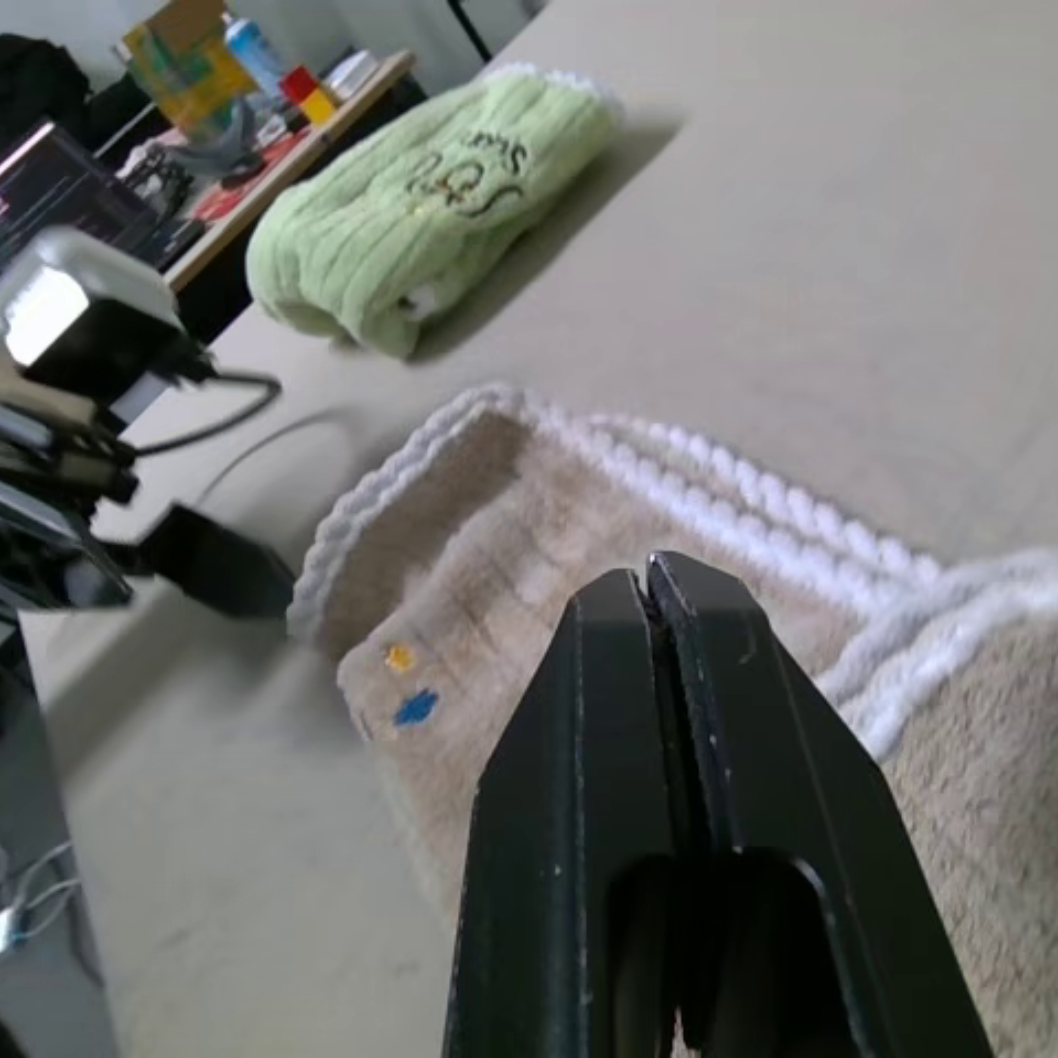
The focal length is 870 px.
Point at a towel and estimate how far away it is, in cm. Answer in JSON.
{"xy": [378, 243], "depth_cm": 35.7}
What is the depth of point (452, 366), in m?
0.358
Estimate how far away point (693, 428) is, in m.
0.238
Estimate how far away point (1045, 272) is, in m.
0.200
